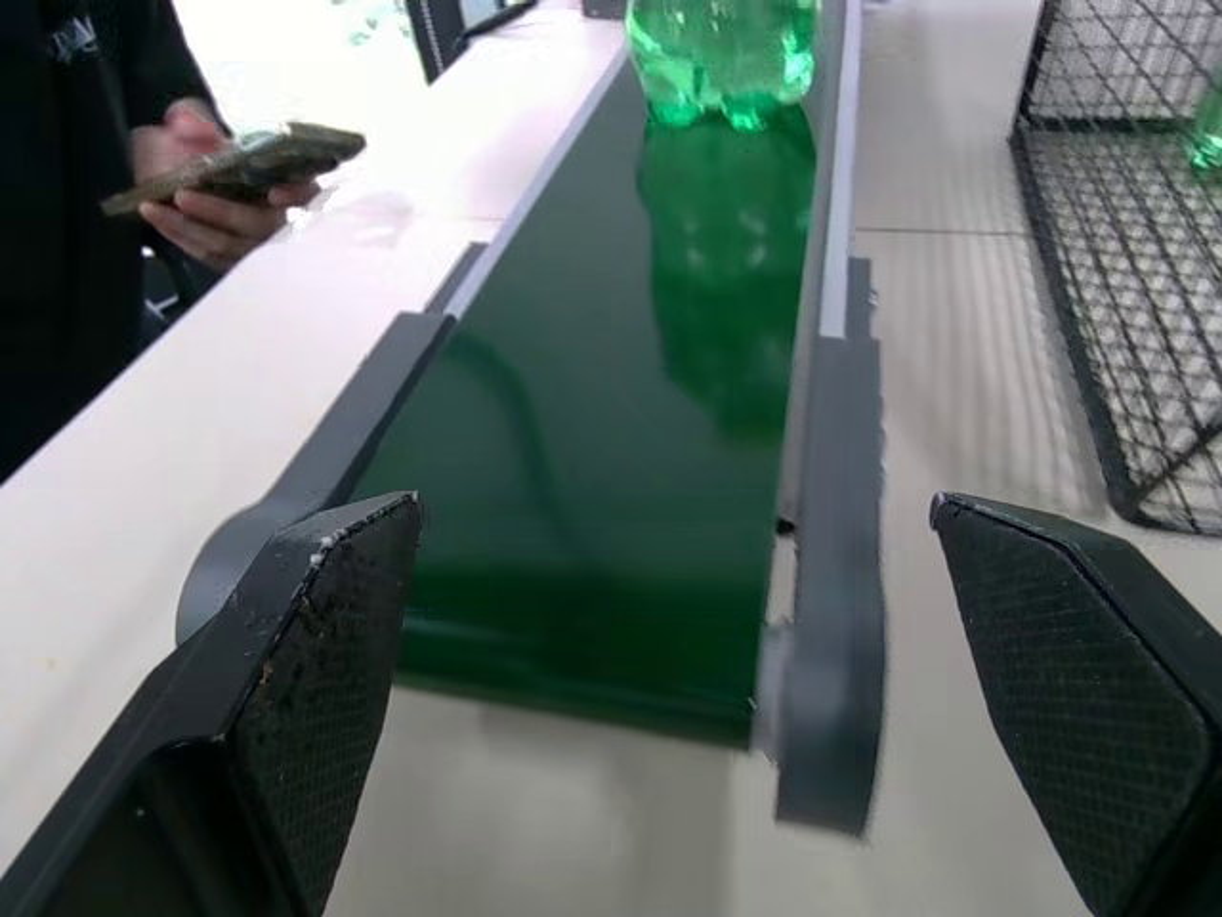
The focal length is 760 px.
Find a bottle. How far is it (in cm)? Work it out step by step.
Pixel: (736, 58)
Endpoints: (636, 64), (814, 64)
Size in the image = 814 - 636 = 178 px
Actual size ≈ 5.8 cm
Distance from the camera = focal length × actual size / size in the image = 760 × 5.8 / 178 = 24.8 cm
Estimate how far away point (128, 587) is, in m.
0.22
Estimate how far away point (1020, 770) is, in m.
0.08
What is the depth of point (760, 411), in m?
0.15
